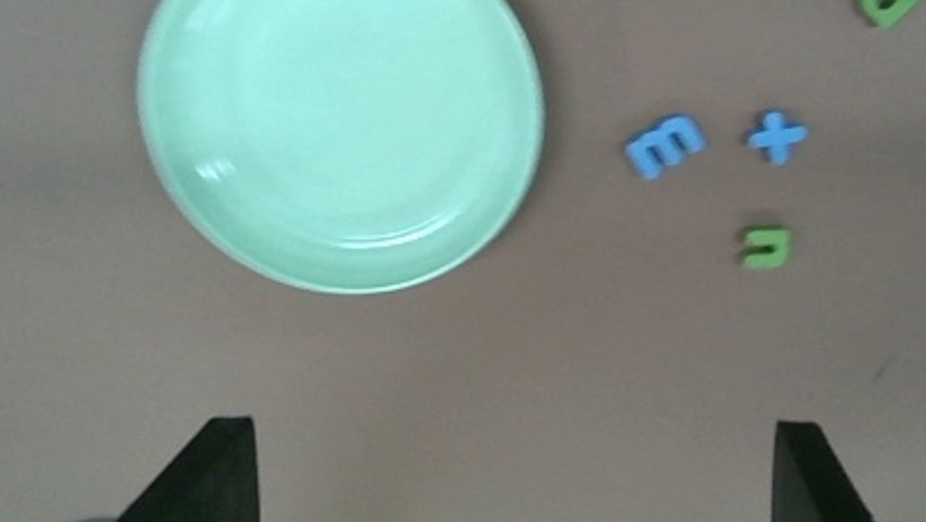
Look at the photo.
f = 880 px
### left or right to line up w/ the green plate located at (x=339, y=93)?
left

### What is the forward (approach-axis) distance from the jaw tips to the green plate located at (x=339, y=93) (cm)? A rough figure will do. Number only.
30

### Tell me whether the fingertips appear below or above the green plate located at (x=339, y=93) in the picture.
below

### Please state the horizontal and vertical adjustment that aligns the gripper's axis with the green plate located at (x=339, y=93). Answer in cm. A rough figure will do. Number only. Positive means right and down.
-11, -6

